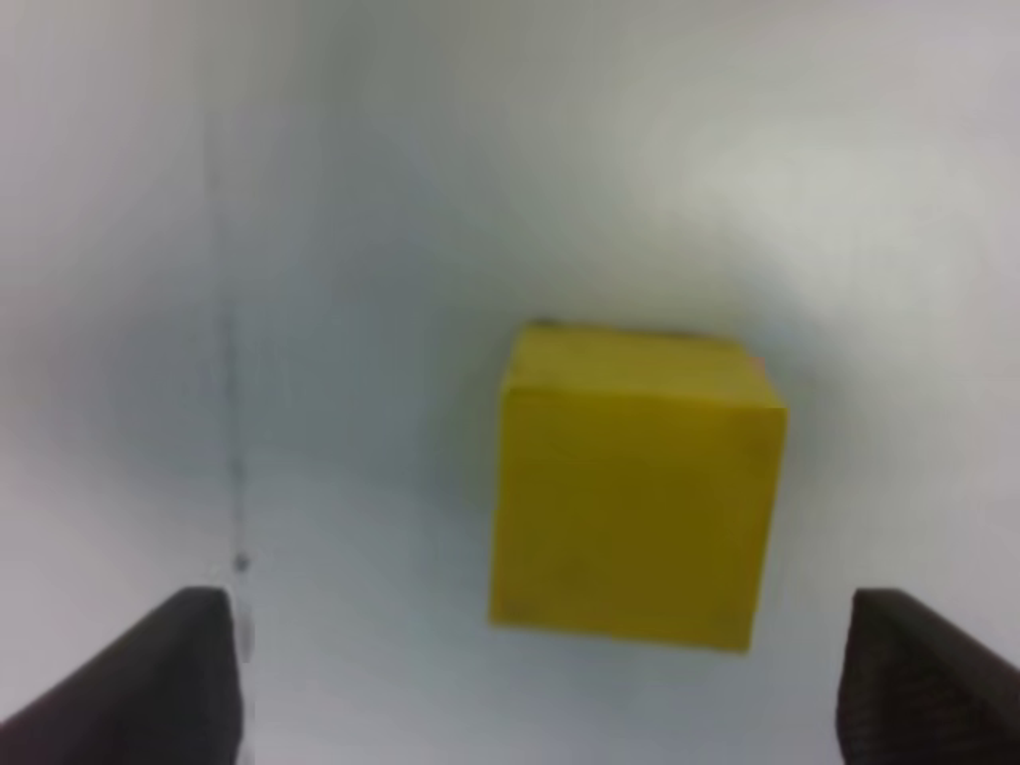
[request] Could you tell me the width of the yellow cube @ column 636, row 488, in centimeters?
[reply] 4.3
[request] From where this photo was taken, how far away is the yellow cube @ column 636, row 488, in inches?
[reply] 6.0
